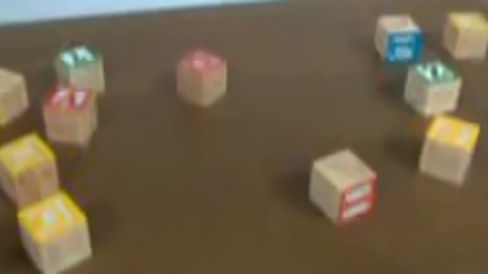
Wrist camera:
**Question:** Looking at this photo, what's the depth of the block at <344, 179> (mm)? A rough figure will do. Use a full sentence.
**Answer:** Relative to the camera, the block at <344, 179> sits at a depth of 399 mm.

**Question:** Does the block at <344, 179> surpass 29 mm in width? Return a boolean.
**Answer:** True

